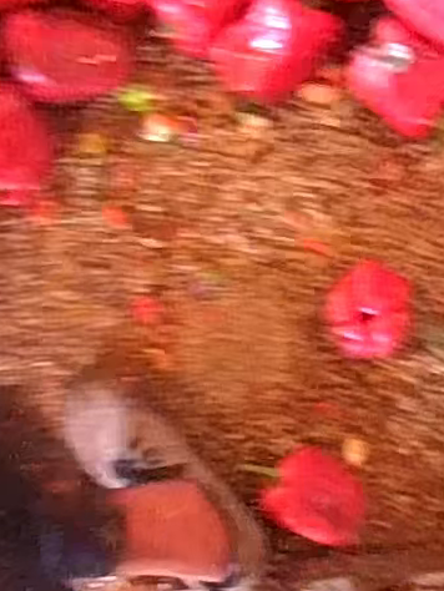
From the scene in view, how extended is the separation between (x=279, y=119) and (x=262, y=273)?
0.159 metres

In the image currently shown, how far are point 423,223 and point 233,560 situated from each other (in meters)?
0.365

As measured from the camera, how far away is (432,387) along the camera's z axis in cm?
70.1

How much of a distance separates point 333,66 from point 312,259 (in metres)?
0.191

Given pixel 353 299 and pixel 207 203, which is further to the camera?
pixel 207 203

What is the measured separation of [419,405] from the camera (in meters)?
0.703

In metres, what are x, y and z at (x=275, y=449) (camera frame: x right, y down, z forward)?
(0.055, 0.156, 0.725)

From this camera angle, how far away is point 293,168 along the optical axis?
2.425 ft

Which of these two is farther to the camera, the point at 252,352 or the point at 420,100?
the point at 252,352

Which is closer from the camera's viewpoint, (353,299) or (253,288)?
(353,299)

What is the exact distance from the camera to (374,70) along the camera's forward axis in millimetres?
639

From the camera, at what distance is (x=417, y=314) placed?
0.707 meters

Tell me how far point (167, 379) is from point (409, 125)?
34.2cm

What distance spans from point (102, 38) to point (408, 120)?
0.315 metres

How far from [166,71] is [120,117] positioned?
6.8cm

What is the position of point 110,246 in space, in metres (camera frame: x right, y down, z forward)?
(-0.113, -0.050, 0.766)

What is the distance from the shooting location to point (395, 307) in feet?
2.148

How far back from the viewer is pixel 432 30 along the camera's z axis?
619mm

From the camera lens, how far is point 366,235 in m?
0.719

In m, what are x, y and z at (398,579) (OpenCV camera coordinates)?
(0.174, 0.280, 0.694)

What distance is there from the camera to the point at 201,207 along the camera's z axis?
0.752 m
